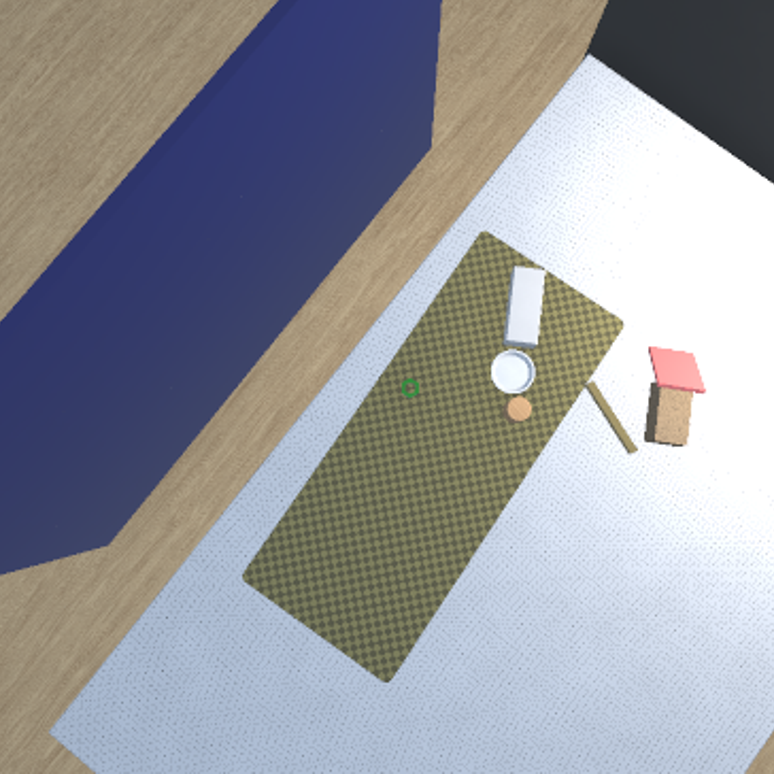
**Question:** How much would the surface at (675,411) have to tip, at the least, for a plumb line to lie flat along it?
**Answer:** about 90 degrees

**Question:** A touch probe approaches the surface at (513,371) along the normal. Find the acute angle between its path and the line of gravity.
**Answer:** about 1 degree

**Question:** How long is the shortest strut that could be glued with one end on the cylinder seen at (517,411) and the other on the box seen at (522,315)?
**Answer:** about 3.2 in

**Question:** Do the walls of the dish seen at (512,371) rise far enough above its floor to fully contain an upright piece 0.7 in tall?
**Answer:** no

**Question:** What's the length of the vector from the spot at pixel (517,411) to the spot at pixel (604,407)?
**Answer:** about 5.5 in

